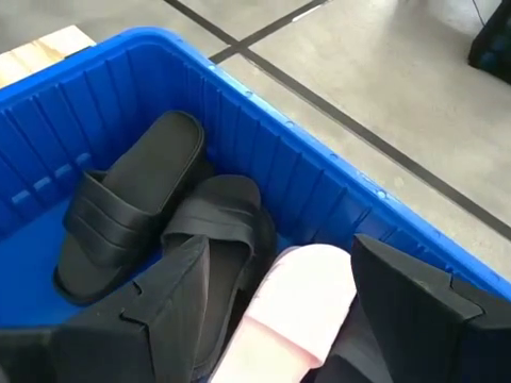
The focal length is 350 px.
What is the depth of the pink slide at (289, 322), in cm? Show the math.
Physical size ~ 9.5 cm
Edges: (250, 302), (332, 345)
Apparent size = sqrt((332 - 250)**2 + (345 - 302)**2) = 93 px
Distance from the camera = focal length * physical size / apparent size = 350 * 9.5 / 93 = 35.8 cm
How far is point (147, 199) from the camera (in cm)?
43.0
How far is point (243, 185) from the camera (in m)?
0.47
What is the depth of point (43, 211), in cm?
51.1
